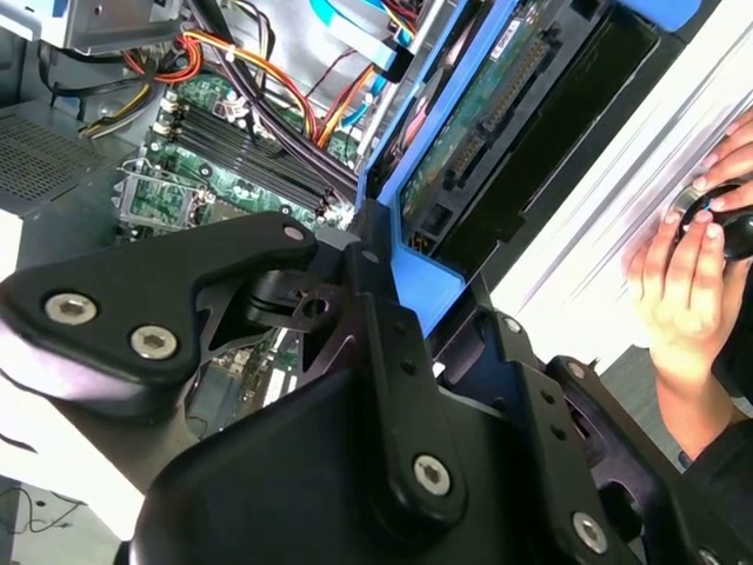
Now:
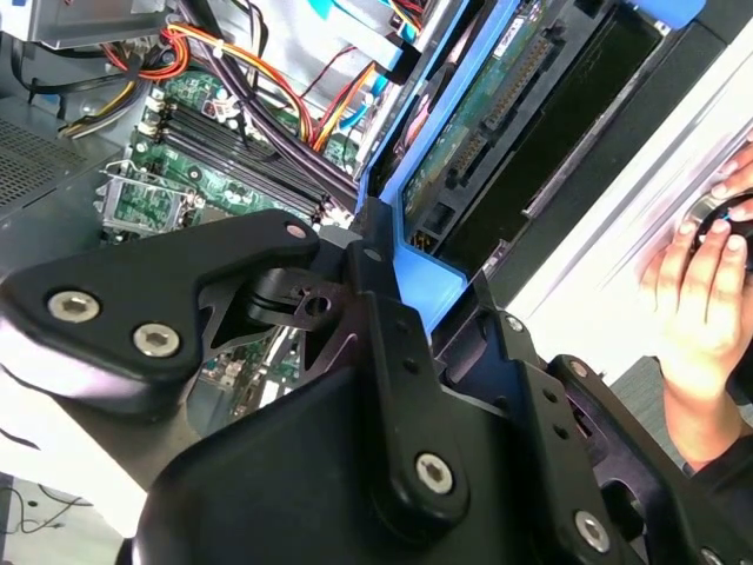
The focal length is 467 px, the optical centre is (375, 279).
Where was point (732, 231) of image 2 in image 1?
[713, 220]
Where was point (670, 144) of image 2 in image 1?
[653, 139]
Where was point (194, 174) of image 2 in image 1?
[205, 171]
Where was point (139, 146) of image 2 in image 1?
[153, 145]
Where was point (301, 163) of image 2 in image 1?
[307, 158]
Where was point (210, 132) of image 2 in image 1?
[220, 131]
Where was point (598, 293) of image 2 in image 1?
[589, 283]
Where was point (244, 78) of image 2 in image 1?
[253, 80]
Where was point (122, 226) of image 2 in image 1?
[137, 221]
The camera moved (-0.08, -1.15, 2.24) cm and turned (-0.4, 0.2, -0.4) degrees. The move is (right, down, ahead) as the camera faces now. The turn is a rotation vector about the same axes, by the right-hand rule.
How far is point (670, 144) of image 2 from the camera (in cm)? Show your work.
Match in image 1: (653, 139)
Lens distortion: small
Corrected for the turn = (653, 139) rotated by (0.4, -0.2, 0.4) degrees = (652, 138)
Shift in x = 652 - 670 = -18 px
Pixels from centre = 652 - 375 = 277 px
Depth = (focal length * move right - pixels from centre * move ahead) / shift = (467 * (-0.08) - 277 * 2.24) / (-18) = (-37.36 - 620.48) / (-18) = -657.84 / (-18) = 36.5 cm
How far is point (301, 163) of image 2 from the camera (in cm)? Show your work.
Match in image 1: (307, 158)
Lens distortion: small
Corrected for the turn = (307, 158) rotated by (0.4, -0.2, 0.4) degrees = (306, 154)
Shift in y = 154 - 163 = -9 px, too small to triangulate
Depth by eye ≈ 30.1 cm
